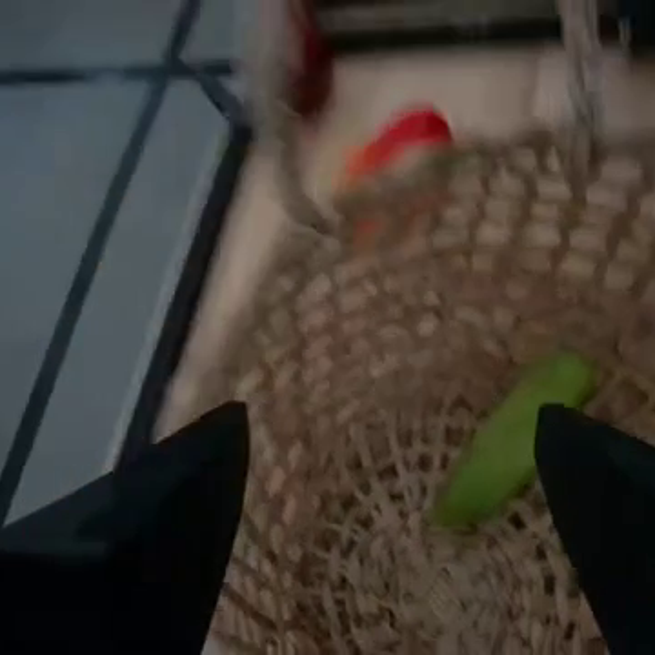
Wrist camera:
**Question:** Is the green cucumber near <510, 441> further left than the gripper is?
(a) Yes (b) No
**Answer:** b

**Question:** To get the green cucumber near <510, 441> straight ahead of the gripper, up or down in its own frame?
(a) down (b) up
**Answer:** a

